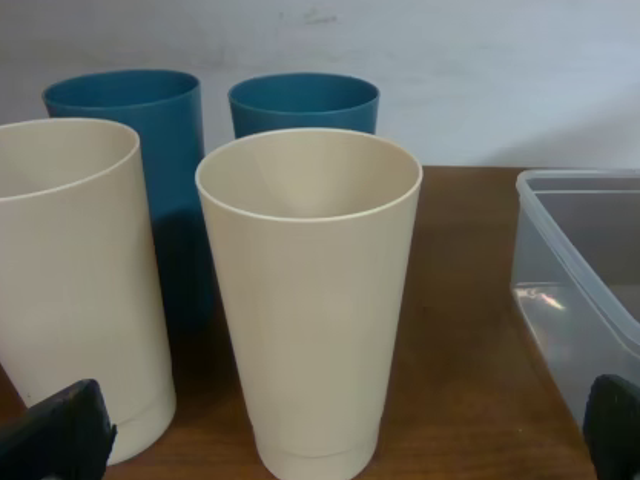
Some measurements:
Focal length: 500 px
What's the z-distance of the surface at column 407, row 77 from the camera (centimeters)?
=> About 57.4 cm.
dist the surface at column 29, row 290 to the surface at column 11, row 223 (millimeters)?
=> About 33 mm.
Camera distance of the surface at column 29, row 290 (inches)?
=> About 8.2 in.
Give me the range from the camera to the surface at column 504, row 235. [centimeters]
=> About 47.8 cm.
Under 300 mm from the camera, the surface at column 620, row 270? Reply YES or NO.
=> NO.
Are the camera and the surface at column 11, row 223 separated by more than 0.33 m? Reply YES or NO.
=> NO.
